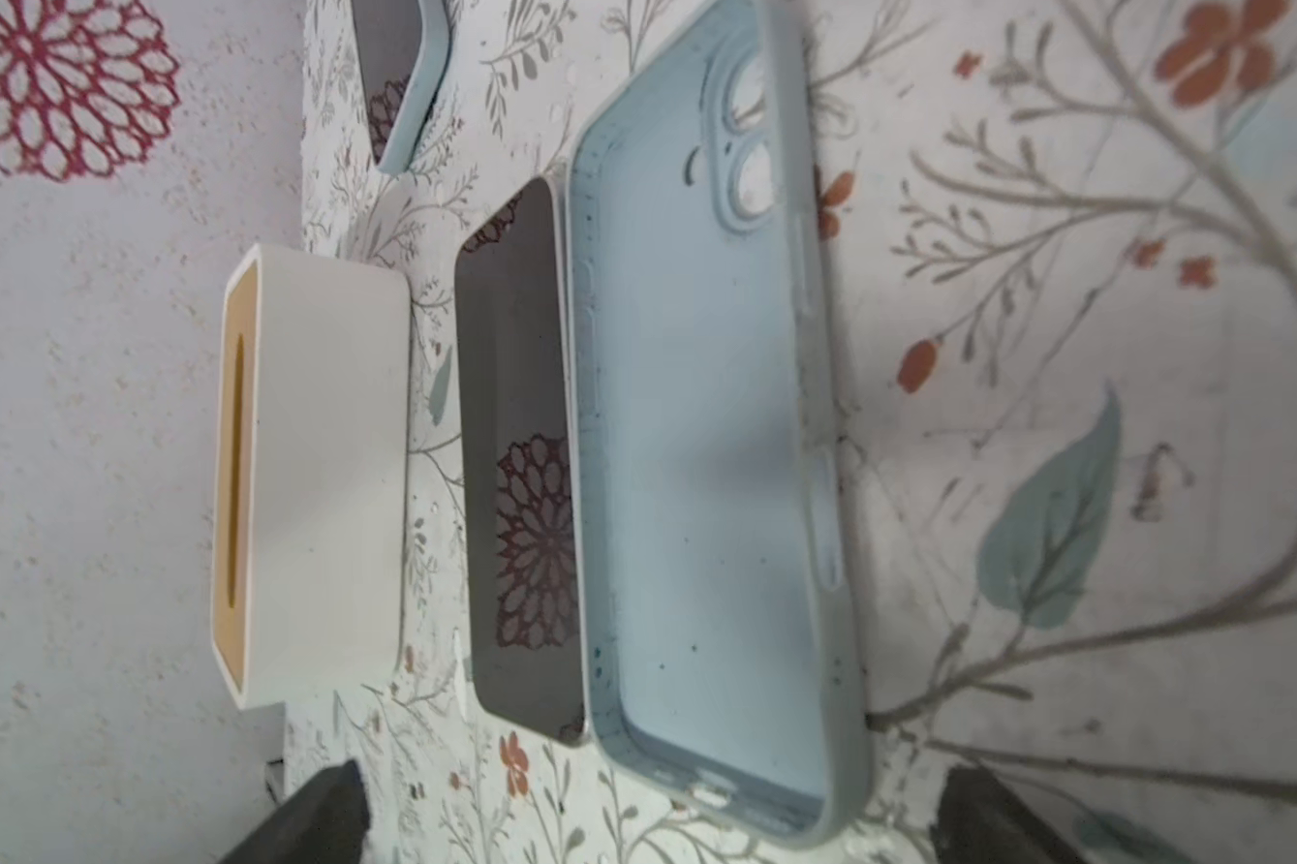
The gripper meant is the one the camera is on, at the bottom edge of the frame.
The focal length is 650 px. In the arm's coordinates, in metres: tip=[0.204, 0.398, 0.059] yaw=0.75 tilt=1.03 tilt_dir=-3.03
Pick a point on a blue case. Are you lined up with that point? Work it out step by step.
Blue case: at (724, 676)
Spot straight below the gripper: (821, 753)
Error right in the picture ≈ -0.024 m
Error up in the picture ≈ 0.008 m
Picture right, in the arm's axes = (cos(yaw), sin(yaw)) = (cos(0.75), sin(0.75)) = (0.732, 0.682)
Picture up, in the arm's axes = (-sin(yaw), cos(yaw)) = (-0.682, 0.732)
Move = error right · picture right + error up · picture up = -0.024 · (0.732, 0.682) + 0.008 · (-0.682, 0.732) = (-0.023, -0.011) m
New position = tip + move = (0.204, 0.398) + (-0.023, -0.011) = (0.181, 0.387) m
Length of the move = √((-0.023)² + (-0.011)²) = 0.025 m
Lined up (within 0.02 m)? 0.025 ≥ 0.02, so no
